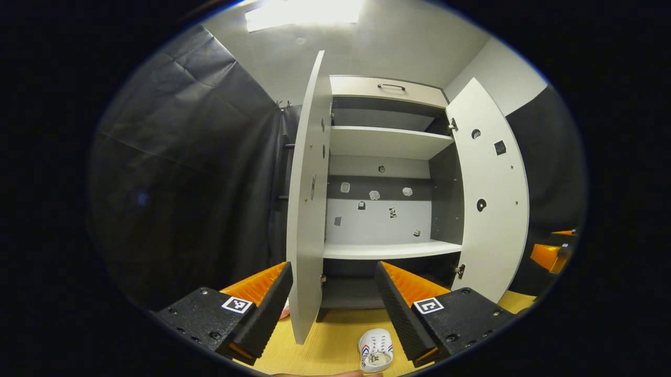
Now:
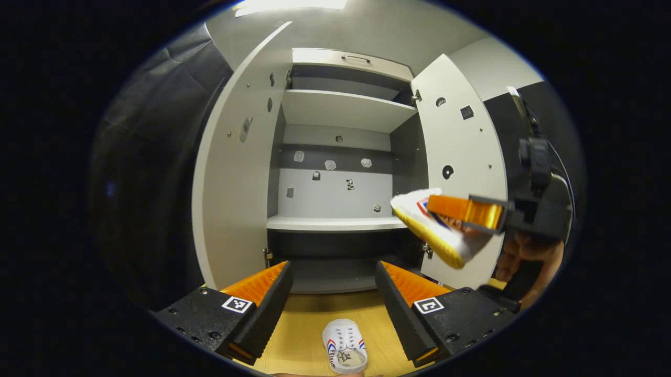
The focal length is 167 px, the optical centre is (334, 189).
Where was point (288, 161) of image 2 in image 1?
[335, 192]
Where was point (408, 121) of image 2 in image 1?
[446, 149]
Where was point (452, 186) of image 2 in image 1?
[484, 218]
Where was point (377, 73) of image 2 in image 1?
[413, 102]
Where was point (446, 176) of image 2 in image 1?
[480, 208]
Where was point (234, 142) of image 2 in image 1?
[307, 203]
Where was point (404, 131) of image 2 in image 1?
[443, 158]
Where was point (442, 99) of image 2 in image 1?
[477, 131]
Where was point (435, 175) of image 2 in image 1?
[470, 207]
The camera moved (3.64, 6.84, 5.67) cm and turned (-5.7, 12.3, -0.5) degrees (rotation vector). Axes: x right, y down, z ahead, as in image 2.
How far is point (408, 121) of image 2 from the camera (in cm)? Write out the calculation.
In image 1: (446, 149)
Lens distortion: too large to triangulate
Depth ≈ 56.2 cm
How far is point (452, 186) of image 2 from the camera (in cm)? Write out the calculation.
In image 1: (484, 218)
Lens distortion: too large to triangulate
Depth ≈ 34.7 cm
